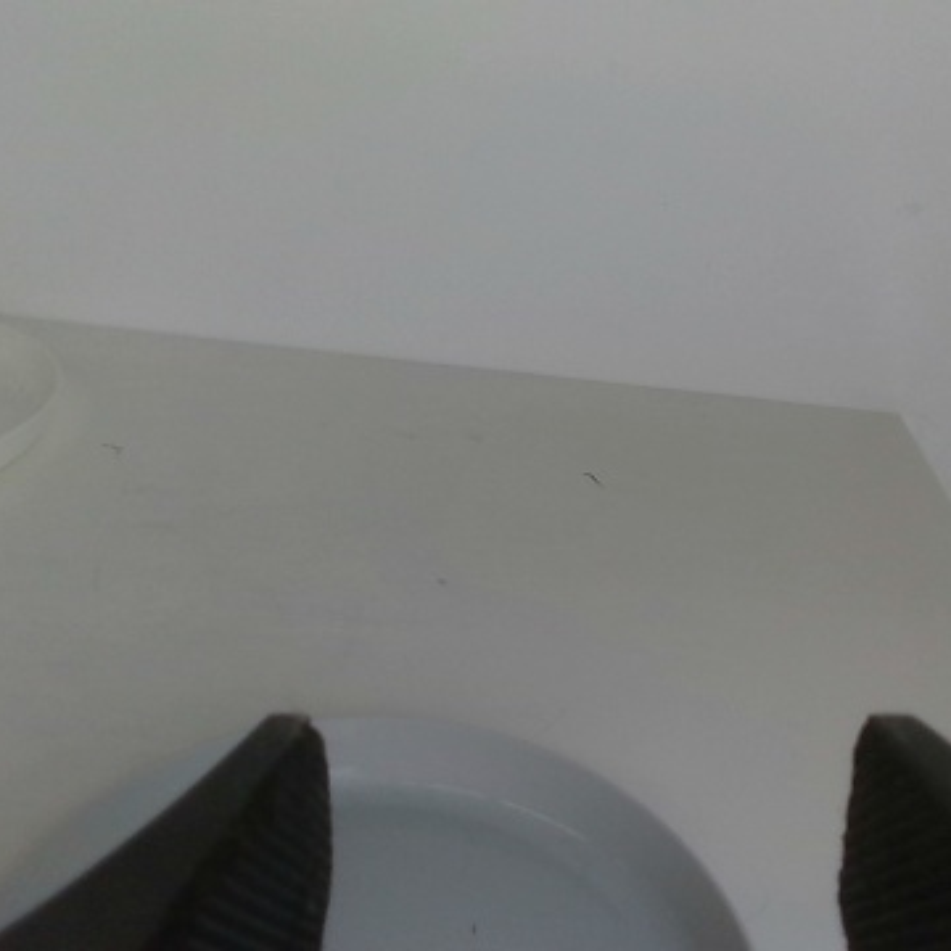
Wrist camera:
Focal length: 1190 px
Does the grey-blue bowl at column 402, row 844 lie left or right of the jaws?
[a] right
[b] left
b

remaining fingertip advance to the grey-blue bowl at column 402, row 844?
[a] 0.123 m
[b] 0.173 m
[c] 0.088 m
b

